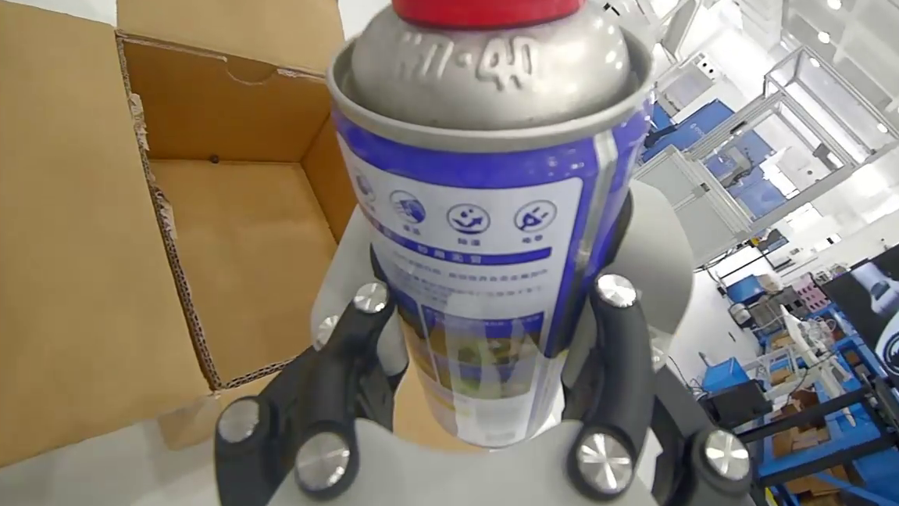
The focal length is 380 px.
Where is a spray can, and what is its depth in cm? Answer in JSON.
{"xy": [490, 99], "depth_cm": 5.6}
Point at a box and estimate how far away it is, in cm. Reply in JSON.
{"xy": [130, 314], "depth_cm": 18.9}
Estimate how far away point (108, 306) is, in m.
0.183
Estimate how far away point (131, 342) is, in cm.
18.2
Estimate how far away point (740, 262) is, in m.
5.173
